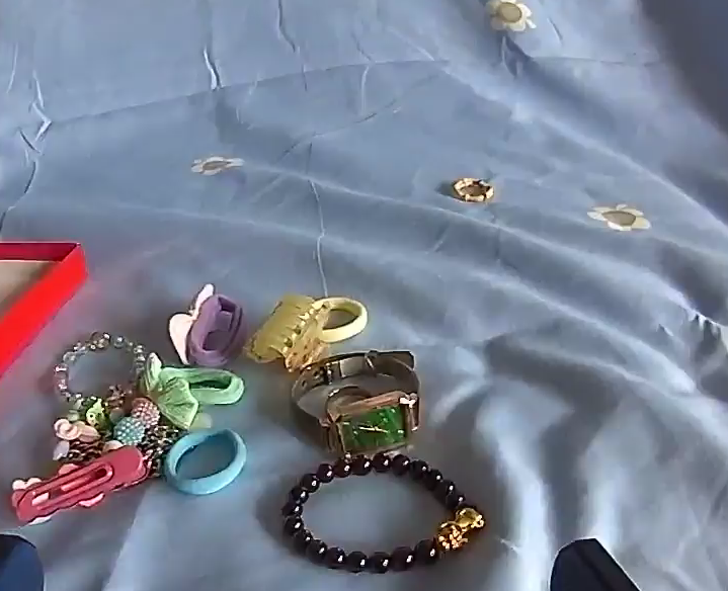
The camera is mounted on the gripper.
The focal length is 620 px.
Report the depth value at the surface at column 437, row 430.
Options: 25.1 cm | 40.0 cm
25.1 cm

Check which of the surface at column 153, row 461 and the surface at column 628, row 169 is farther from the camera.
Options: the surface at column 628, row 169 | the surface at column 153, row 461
the surface at column 628, row 169

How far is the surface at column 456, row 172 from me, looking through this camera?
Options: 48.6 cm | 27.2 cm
48.6 cm

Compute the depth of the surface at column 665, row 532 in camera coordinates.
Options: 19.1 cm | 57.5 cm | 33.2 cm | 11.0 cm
19.1 cm

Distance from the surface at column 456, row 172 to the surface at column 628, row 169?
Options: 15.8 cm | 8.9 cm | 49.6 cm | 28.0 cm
15.8 cm

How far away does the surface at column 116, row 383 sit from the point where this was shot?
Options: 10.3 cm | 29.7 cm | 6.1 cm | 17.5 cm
29.7 cm

